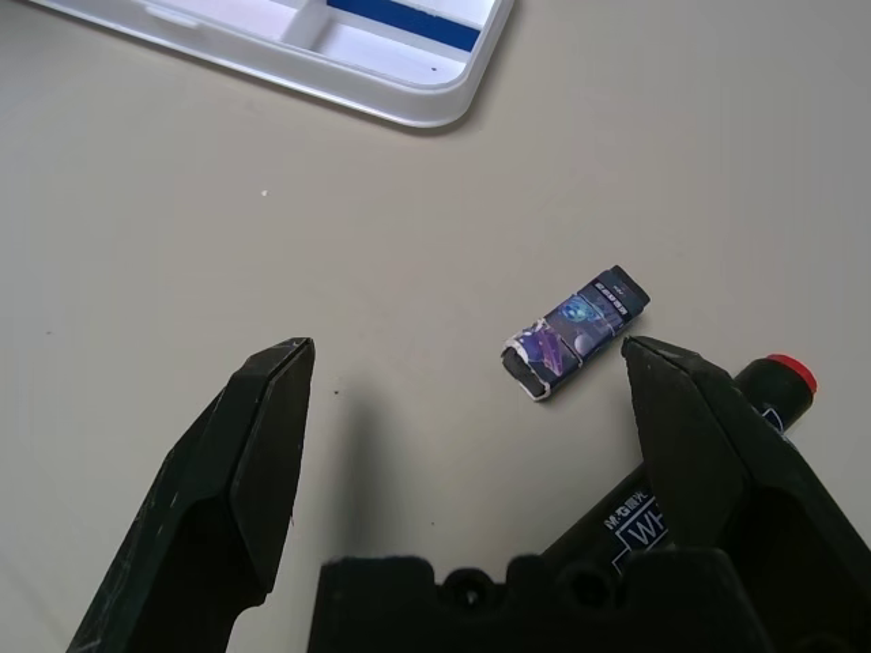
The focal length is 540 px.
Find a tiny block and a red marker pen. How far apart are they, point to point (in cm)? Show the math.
Tiny block: at (573, 331), depth: about 14.7 cm
Red marker pen: at (770, 387), depth: about 14.4 cm
Offset in the image plane: about 5.5 cm
Depth offset = 14.7 - 14.4 = 0.3 cm
Total distance = sqrt(offset in the image plane^2 + depth offset^2) = sqrt(5.5^2 + 0.3^2) = 5.5 cm
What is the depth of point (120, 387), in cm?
14.6
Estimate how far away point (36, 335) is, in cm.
14.9
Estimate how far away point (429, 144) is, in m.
0.182
